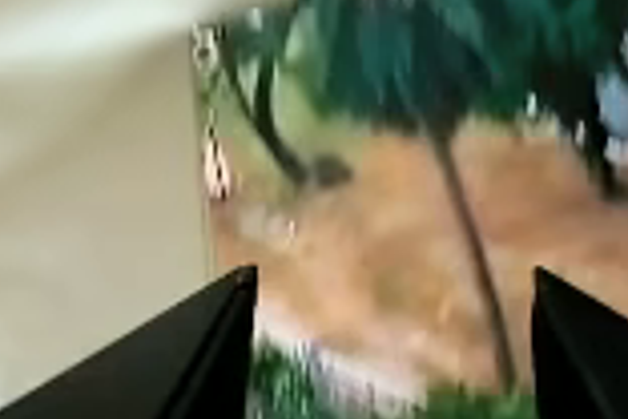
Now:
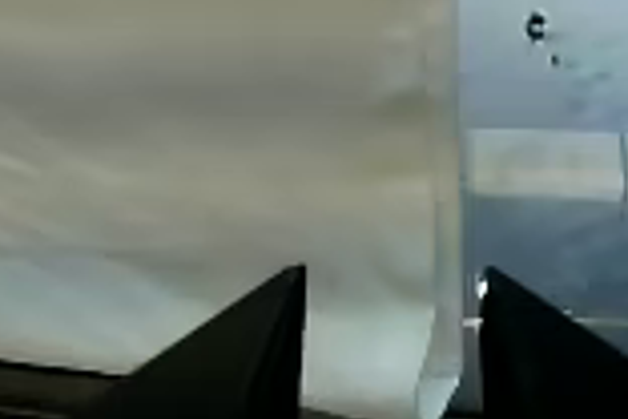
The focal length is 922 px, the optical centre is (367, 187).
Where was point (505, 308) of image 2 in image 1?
on the gripper
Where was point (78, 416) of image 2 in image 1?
on the gripper
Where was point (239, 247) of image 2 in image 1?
out of view
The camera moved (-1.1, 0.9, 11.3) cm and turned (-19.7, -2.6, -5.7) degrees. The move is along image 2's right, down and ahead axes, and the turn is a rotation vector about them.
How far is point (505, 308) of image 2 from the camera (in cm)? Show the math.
Match in image 1: it moves with the camera, so can't triangulate
Estimated depth ≈ 14.5 cm
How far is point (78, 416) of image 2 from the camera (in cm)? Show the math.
Match in image 1: it moves with the camera, so can't triangulate
Estimated depth ≈ 10.9 cm
